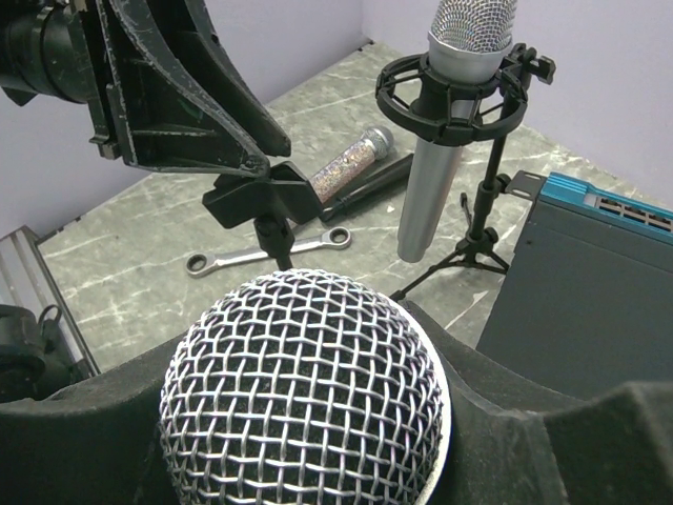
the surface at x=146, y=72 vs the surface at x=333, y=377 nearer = surface at x=333, y=377
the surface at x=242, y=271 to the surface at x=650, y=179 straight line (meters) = 0.567
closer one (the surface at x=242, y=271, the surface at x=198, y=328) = surface at x=198, y=328
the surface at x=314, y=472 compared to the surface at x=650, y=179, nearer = surface at x=314, y=472
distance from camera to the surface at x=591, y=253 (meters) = 0.277
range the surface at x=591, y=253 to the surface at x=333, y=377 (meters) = 0.258
